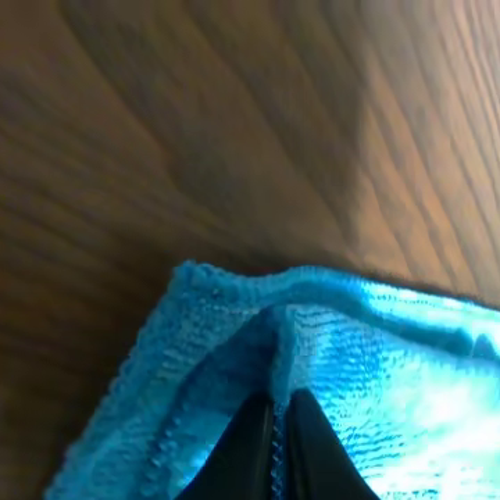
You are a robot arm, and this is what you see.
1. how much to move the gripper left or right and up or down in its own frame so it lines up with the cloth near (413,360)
right 44 millimeters, down 21 millimeters
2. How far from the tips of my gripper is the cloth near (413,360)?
roughly 64 millimeters
